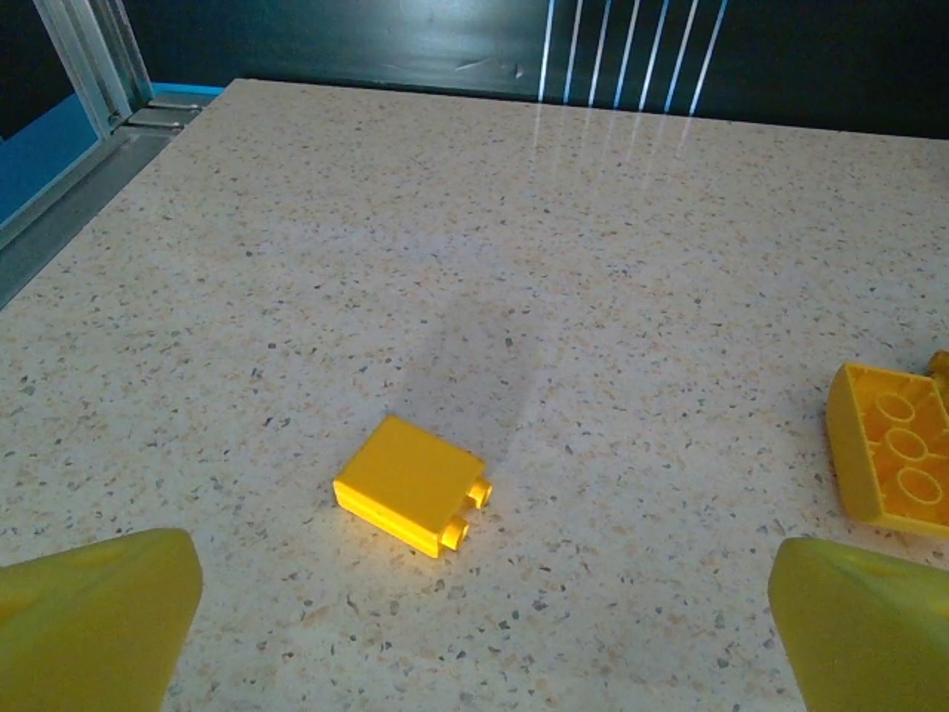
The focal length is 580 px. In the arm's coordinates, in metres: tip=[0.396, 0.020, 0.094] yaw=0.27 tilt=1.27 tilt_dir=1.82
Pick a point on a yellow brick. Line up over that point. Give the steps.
Yellow brick: pixel (412, 503)
Spot straight below the gripper: (463, 709)
Offset right in the image ≈ -0.017 m
Offset up in the image ≈ 0.051 m
Image right, in the arm's axes = (cos(yaw), sin(yaw)) = (cos(0.27), sin(0.27)) = (0.964, 0.267)
Image up, in the arm's axes = (-sin(yaw), cos(yaw)) = (-0.267, 0.964)
Move = offset right · image right + offset up · image up = -0.017 · (0.964, 0.267) + 0.051 · (-0.267, 0.964) = (-0.030, 0.045) m
Target = tip + move = (0.396, 0.020) + (-0.030, 0.045) = (0.366, 0.065) m
Distance to move = √((-0.030)² + 0.045²) = 0.054 m
Already lined up (within 0.02 m)? 0.054 ≥ 0.02, so no
